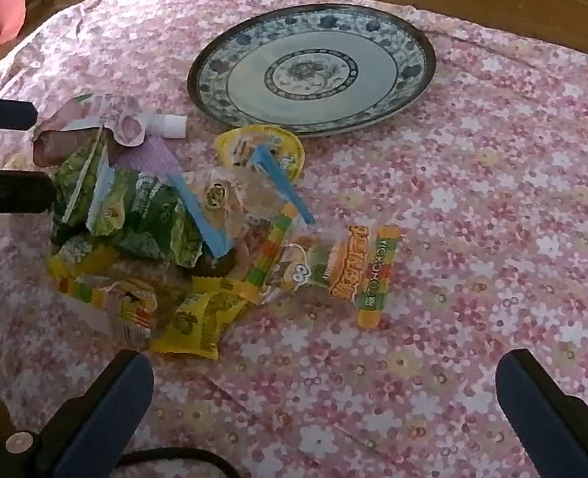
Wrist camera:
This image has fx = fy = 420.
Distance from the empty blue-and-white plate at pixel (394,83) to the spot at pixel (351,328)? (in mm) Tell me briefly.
About 179mm.
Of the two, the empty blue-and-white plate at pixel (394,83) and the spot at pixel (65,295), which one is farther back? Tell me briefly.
The empty blue-and-white plate at pixel (394,83) is farther.
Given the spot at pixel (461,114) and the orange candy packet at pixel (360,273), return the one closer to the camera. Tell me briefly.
The orange candy packet at pixel (360,273) is the nearer one.
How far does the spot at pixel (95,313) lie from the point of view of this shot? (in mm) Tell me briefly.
The camera is 178mm from the spot at pixel (95,313).
